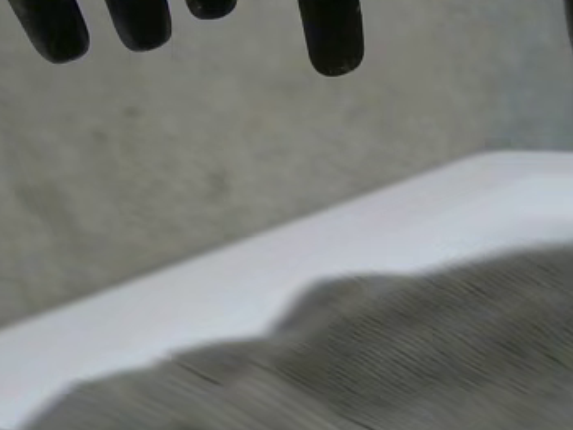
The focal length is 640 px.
**Can you estimate how far the point at (498,54) is from the point at (315,232), in millimeters? Answer in JSON.**
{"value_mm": 449}

**Distance, the point at (265,28) to the point at (394,128), in millimeters? Answer in JSON.**
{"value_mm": 228}

**The point at (142,125) or the point at (498,54), which one's closer? Answer in JSON.**
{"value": "point at (142,125)"}

**Report the point-to-point distance between the point at (128,56) and the point at (142,125). Measure in millimeters. Answer in JSON.**
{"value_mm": 70}

**Which is at a greater distance from the camera, the point at (567,187) or the point at (394,128)? Answer in JSON.**
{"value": "point at (394,128)"}

